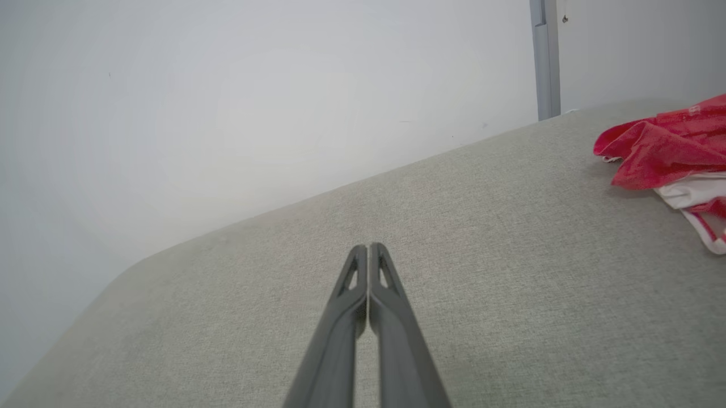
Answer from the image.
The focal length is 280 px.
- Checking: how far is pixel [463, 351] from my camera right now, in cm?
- Approximately 18.4 cm
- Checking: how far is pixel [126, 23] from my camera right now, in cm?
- Approximately 46.5 cm
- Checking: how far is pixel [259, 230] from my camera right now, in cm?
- Approximately 45.1 cm
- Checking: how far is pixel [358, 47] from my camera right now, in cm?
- Approximately 49.7 cm
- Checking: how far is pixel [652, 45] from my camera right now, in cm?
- Approximately 47.5 cm
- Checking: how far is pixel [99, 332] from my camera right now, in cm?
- Approximately 43.2 cm
